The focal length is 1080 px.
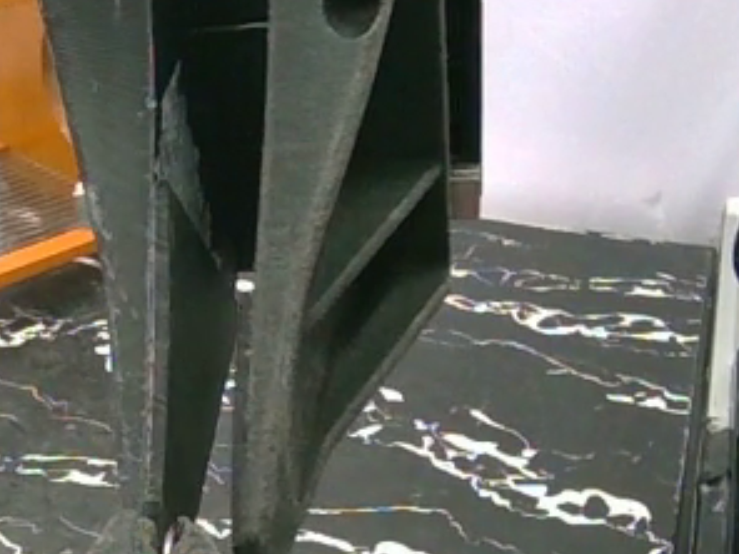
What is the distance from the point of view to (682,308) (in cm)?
62.8

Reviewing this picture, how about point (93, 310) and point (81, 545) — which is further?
point (93, 310)

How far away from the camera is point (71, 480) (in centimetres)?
45.1

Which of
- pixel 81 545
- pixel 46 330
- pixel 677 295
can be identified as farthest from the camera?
pixel 677 295

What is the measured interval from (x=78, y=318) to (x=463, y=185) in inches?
16.34

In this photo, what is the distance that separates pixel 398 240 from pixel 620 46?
0.539m

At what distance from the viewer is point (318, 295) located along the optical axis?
0.527ft

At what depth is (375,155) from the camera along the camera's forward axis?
18.4 cm

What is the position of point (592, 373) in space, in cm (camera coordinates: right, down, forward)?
(10.8, 4.9, 56.3)

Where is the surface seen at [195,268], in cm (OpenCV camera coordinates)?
(-2.5, -0.1, 15.6)

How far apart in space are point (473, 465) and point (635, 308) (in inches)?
7.18

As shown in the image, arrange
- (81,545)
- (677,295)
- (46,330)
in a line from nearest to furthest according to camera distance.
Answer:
(81,545) < (46,330) < (677,295)

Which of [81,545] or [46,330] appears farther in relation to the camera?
[46,330]

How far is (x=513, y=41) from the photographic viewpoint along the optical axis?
0.711 metres

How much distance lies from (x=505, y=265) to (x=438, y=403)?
0.164 m

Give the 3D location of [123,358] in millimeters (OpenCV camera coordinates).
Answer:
(-35, 11, 150)

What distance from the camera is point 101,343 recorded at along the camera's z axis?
55.5 centimetres

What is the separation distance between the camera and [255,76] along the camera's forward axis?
0.539ft

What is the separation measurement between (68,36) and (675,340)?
19.19 inches

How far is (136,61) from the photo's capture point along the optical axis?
15.5cm

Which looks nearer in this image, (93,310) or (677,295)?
(93,310)

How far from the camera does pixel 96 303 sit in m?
0.592

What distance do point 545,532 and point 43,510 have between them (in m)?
0.207
